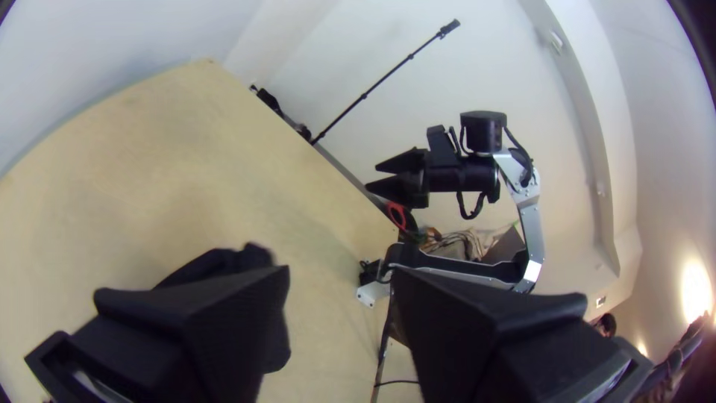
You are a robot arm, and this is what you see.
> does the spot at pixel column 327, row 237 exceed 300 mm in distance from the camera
Yep
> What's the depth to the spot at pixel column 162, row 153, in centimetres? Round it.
Around 36 cm
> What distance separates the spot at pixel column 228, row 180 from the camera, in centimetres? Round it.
Around 44 cm
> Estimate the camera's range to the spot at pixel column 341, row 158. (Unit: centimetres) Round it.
Around 203 cm
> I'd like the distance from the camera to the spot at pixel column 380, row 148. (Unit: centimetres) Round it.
Around 187 cm
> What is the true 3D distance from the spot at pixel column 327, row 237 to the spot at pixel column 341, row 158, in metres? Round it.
Around 1.54 m
